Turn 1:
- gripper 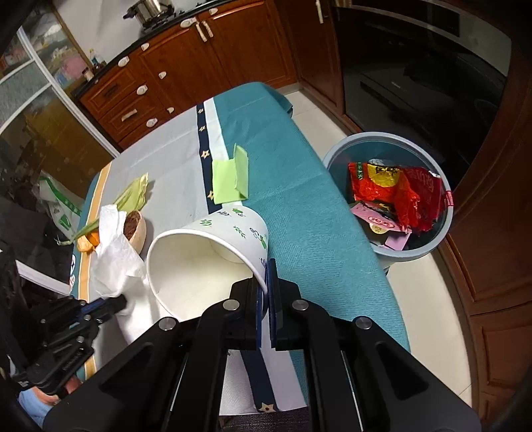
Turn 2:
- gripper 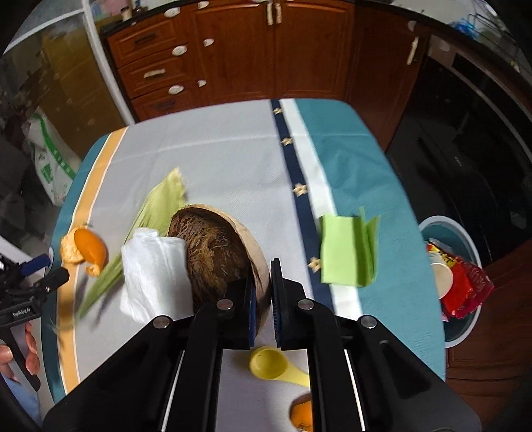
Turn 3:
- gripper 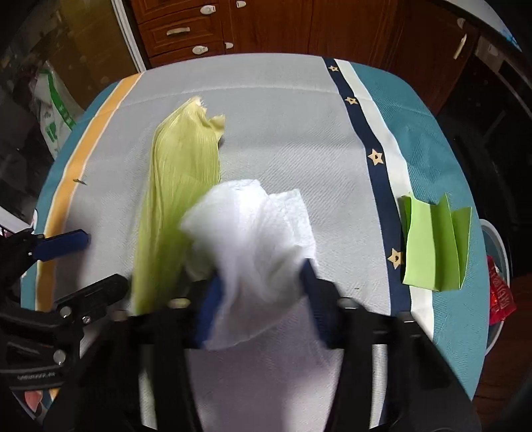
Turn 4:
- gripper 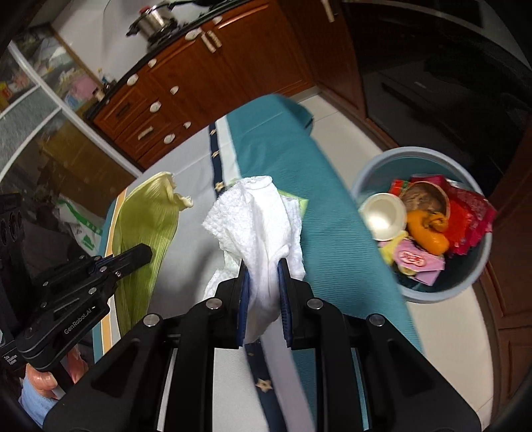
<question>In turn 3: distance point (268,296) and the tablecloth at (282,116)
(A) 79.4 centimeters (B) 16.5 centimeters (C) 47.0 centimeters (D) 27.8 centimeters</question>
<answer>(B) 16.5 centimeters</answer>
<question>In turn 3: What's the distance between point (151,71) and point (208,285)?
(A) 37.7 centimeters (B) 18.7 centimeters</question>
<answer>(A) 37.7 centimeters</answer>
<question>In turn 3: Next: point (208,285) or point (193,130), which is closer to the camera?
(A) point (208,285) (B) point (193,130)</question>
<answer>(A) point (208,285)</answer>
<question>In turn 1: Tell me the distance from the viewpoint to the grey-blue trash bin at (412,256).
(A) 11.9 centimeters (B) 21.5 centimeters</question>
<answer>(B) 21.5 centimeters</answer>
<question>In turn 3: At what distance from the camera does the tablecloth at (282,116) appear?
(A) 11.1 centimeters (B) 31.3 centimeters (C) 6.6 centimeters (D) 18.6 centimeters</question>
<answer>(D) 18.6 centimeters</answer>
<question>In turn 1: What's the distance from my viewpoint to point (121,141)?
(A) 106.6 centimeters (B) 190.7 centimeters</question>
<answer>(A) 106.6 centimeters</answer>
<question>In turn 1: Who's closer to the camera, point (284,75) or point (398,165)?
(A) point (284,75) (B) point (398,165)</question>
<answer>(B) point (398,165)</answer>
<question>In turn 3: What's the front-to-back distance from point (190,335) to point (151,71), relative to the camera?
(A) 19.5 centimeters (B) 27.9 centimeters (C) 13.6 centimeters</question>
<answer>(A) 19.5 centimeters</answer>
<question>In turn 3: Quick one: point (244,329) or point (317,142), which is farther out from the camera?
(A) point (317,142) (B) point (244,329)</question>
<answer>(A) point (317,142)</answer>
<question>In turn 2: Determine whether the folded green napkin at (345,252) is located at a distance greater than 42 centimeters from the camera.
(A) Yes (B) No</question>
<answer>(B) No</answer>
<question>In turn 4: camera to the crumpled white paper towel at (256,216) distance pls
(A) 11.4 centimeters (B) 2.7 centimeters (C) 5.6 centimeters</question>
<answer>(A) 11.4 centimeters</answer>
